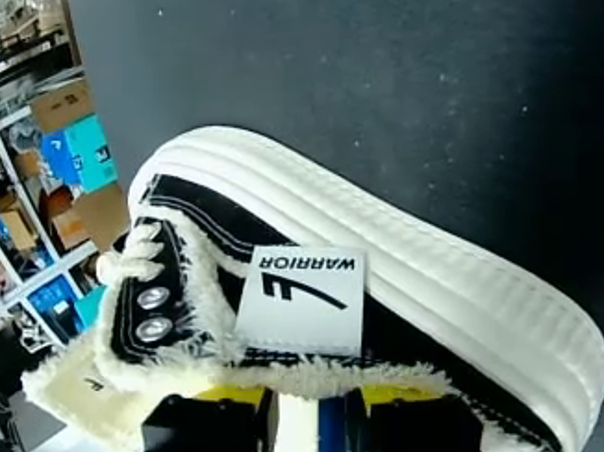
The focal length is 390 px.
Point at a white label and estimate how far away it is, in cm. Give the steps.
Pixel: (301, 301)
Edge pixels: (241, 298), (363, 304)
Span in pixels = √((363 - 241)² + (304 - 298)²) = 122 px
Actual span ≈ 3.4 cm
Depth = focal length × actual span / span in pixels = 390 × 3.4 / 122 = 10.9 cm
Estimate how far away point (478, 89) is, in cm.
8.9
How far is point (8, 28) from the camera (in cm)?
298.8
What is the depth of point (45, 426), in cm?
254.2
